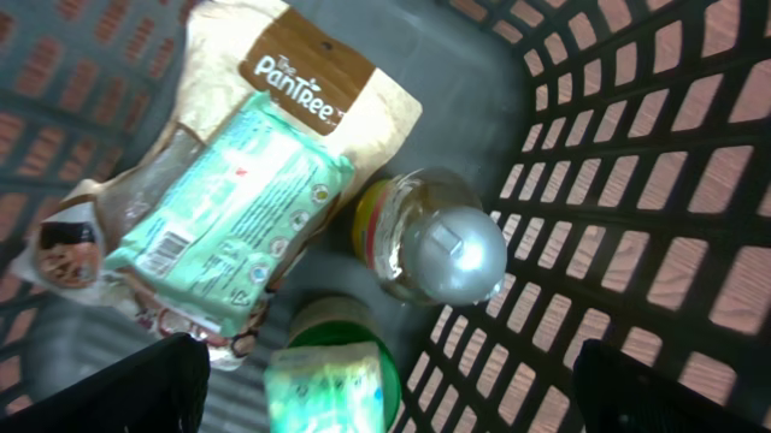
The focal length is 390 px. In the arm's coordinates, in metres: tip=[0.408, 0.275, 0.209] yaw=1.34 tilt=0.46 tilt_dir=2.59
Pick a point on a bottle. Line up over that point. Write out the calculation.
Bottle: at (429, 242)
Spot straight below the gripper: (344, 258)
Error right in the image ≈ 0.018 m
Error up in the image ≈ 0.026 m
Image right, in the arm's axes = (cos(yaw), sin(yaw)) = (cos(1.34), sin(1.34)) = (0.229, 0.973)
Image up, in the arm's axes = (-sin(yaw), cos(yaw)) = (-0.973, 0.229)
Move = error right × image right + error up × image up = 0.018 × (0.229, 0.973) + 0.026 × (-0.973, 0.229) = (-0.021, 0.023) m
Goal = tip + move = (0.408, 0.275) + (-0.021, 0.023) = (0.387, 0.298) m
Distance to move = √((-0.021)² + 0.023²) = 0.031 m
Lined up before moving (within 0.02 m)? 0.031 ≥ 0.02, so no
